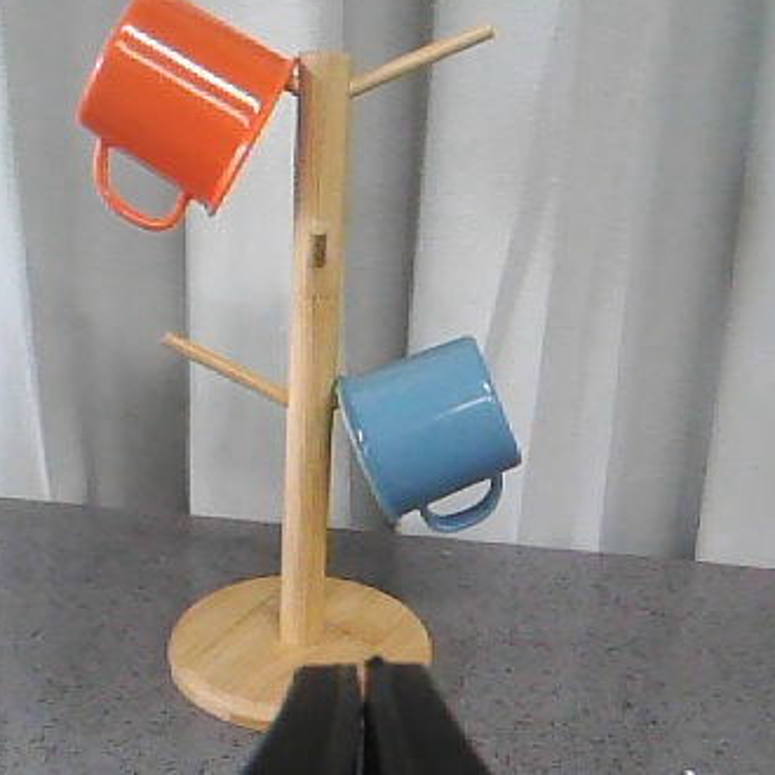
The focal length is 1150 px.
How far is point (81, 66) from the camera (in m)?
0.664
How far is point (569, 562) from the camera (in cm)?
69.0
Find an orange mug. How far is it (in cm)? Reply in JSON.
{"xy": [184, 90], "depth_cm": 45.3}
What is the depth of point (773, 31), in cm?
57.6
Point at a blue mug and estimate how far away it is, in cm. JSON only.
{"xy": [423, 419], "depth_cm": 50.4}
